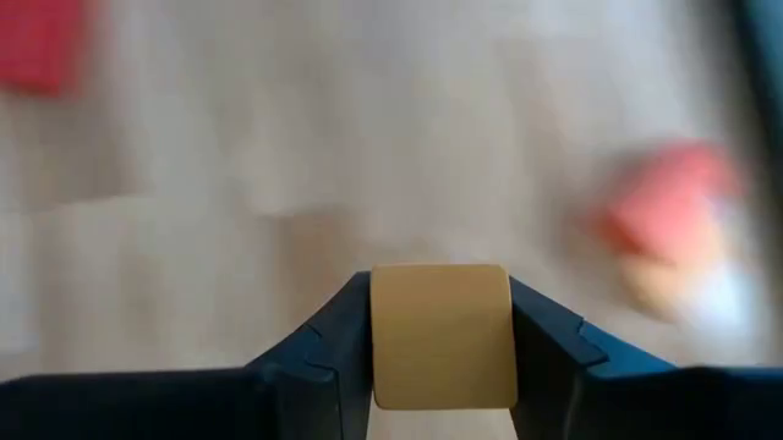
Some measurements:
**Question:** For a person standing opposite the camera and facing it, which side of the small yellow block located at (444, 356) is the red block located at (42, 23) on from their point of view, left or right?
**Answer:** right

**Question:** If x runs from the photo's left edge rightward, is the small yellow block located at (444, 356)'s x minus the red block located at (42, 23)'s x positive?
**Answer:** yes

